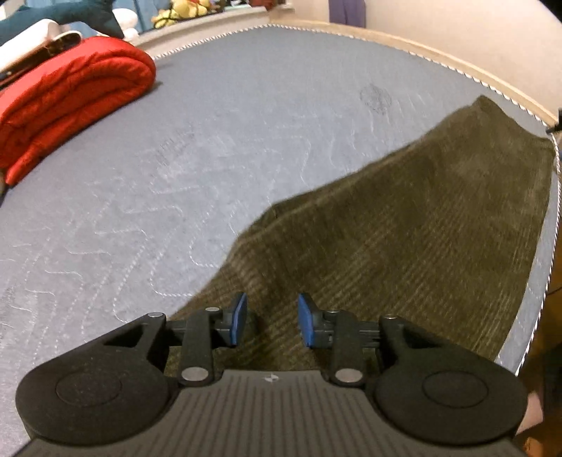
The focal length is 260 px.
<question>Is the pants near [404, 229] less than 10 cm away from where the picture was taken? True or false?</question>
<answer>False.</answer>
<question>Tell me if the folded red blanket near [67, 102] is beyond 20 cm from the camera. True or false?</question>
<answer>True.</answer>
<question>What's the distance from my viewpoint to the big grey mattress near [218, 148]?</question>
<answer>~39.9 cm.</answer>
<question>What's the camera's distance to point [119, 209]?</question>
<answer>~34.2 cm.</answer>
